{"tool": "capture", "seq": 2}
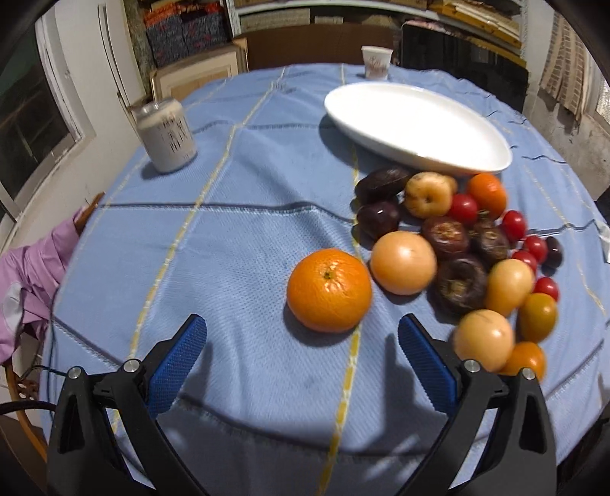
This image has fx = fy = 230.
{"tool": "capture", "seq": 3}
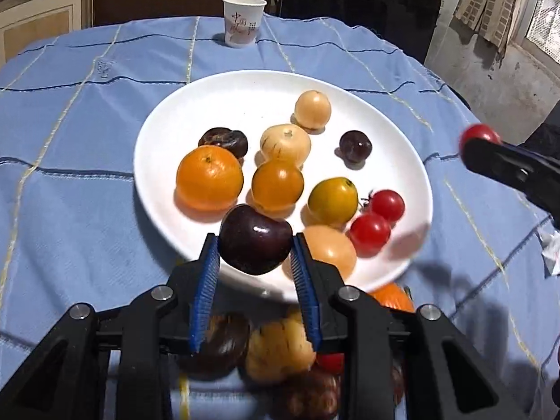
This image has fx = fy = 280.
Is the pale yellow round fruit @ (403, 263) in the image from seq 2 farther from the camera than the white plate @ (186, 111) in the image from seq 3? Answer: no
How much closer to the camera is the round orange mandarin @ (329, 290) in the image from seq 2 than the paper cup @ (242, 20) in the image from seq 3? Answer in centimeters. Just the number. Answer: 28.0
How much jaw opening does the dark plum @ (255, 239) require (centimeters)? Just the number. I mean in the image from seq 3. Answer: 3.1
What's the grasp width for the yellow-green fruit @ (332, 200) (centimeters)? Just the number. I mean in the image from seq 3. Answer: 3.5
